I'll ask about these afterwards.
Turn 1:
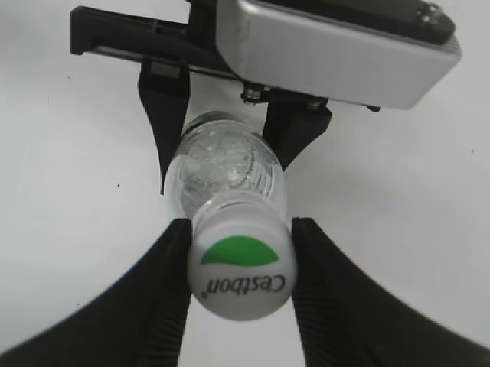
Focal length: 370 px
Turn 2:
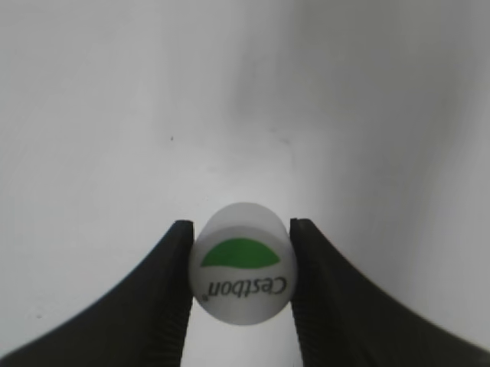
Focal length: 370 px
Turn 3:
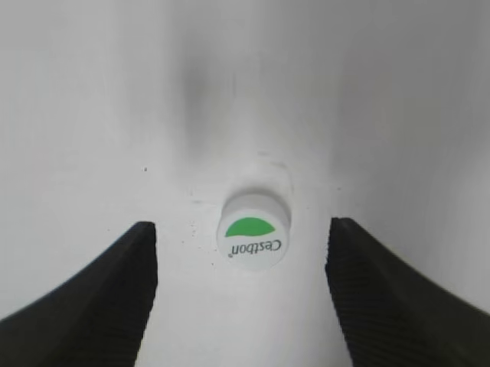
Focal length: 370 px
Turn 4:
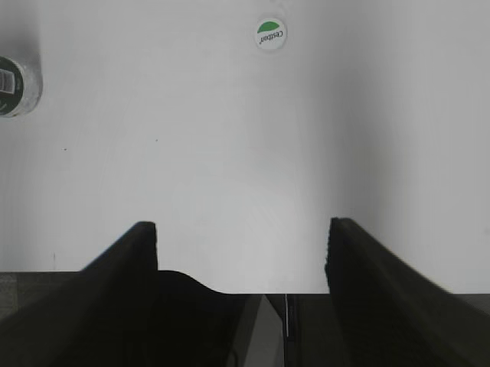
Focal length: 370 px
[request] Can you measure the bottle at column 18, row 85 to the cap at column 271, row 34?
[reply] 24.3cm
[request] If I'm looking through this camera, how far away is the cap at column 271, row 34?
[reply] 35.2cm
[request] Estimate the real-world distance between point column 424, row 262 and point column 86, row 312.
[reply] 34.8cm
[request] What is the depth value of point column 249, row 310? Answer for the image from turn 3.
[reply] 18.5cm
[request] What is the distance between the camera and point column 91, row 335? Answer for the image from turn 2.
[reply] 6.3cm
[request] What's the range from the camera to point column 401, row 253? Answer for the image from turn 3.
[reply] 16.5cm
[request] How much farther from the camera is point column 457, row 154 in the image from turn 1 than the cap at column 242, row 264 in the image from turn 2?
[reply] 21.1cm
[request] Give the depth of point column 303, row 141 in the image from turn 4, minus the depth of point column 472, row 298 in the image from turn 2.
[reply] 16.3cm
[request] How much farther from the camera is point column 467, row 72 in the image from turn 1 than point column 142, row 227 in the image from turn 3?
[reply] 19.1cm
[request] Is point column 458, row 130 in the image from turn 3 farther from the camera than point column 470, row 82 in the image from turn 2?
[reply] No
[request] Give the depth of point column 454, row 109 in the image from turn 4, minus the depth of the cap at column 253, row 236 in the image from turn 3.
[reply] 18.5cm
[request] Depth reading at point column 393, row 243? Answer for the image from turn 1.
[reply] 32.0cm
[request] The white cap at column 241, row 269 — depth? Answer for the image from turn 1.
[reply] 10.1cm
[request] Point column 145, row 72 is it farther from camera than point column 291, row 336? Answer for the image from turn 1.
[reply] No
